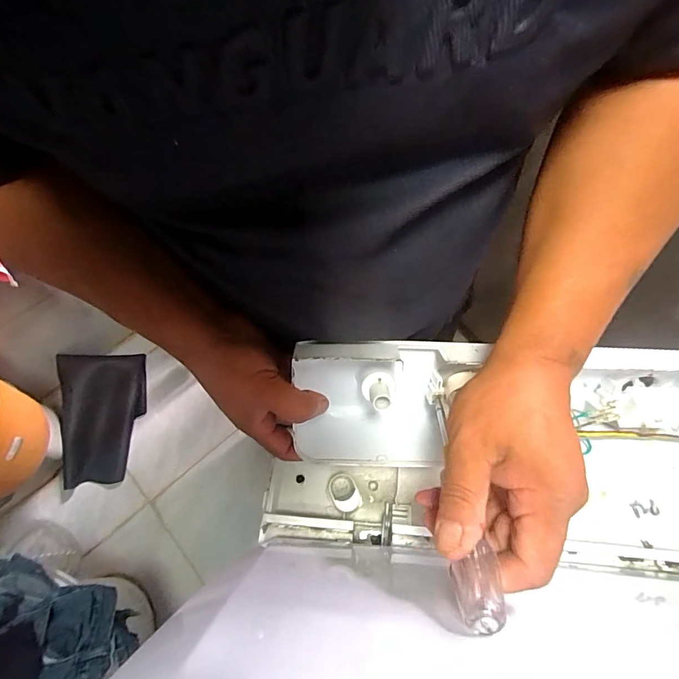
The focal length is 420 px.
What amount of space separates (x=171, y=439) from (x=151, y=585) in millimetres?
377

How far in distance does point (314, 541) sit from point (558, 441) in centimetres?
23.2

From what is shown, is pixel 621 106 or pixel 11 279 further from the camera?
pixel 11 279

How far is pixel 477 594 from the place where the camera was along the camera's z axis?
199 mm

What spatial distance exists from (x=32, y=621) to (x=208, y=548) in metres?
0.522

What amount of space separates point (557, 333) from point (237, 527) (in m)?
1.064

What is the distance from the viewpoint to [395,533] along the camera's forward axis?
36.0cm

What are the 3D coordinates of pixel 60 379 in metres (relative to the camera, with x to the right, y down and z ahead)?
(-0.759, 0.111, 1.154)

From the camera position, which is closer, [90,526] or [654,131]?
[654,131]

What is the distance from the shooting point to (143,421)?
1243mm

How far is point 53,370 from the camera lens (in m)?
1.142

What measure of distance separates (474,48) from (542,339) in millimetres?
155

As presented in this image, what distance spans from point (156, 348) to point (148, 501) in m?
0.467

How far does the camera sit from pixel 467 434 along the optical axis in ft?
0.773

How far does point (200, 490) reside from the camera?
116.2 cm

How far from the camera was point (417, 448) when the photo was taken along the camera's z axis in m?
0.410

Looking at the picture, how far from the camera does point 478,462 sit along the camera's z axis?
0.751ft

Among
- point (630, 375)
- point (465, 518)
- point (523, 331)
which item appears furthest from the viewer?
point (630, 375)

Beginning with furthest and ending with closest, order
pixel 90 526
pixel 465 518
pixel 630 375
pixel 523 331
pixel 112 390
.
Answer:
pixel 112 390
pixel 90 526
pixel 630 375
pixel 523 331
pixel 465 518

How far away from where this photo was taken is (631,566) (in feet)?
1.118

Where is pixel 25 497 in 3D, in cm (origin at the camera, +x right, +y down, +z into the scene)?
(-80.0, 40.5, 106.9)

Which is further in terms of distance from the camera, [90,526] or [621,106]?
[90,526]

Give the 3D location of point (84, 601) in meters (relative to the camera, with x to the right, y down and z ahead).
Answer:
(-0.396, 0.407, 0.642)
